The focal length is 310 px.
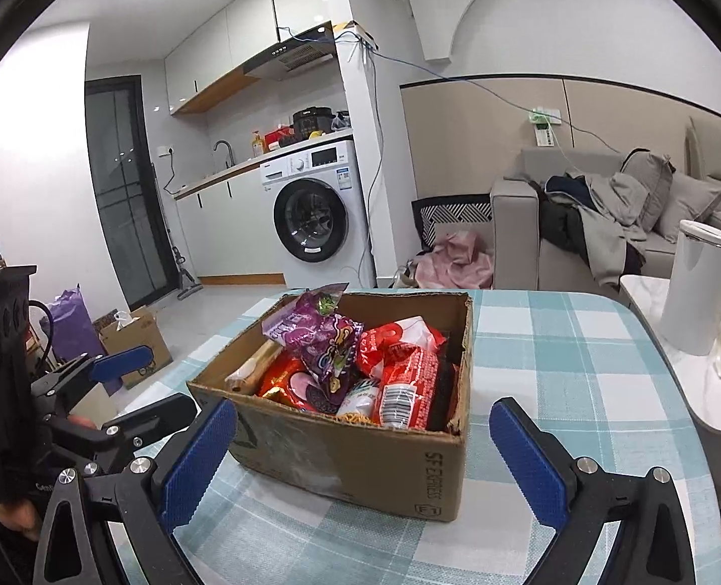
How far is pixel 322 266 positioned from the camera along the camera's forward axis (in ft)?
6.571

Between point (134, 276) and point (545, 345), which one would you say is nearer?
point (545, 345)

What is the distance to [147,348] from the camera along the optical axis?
199 millimetres

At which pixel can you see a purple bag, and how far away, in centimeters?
(322, 336), 24.5 centimeters

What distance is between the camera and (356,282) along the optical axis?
192.4 centimetres

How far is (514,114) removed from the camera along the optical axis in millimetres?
1719

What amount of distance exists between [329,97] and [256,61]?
732 mm

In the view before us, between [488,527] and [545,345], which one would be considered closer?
[488,527]

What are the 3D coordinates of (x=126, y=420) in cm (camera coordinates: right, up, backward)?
(-10.5, -5.5, -9.9)

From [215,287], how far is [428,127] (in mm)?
2422

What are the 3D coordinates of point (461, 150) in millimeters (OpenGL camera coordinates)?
(728, 1047, -1993)

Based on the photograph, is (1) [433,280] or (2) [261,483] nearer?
(2) [261,483]

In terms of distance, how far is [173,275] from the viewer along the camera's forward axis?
286.2 centimetres

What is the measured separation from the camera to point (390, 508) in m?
0.193

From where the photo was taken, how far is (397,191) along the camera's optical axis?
1.836 metres

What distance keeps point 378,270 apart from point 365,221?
30.5cm

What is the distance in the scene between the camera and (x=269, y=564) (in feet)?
0.531

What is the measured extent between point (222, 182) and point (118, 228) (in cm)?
117.9
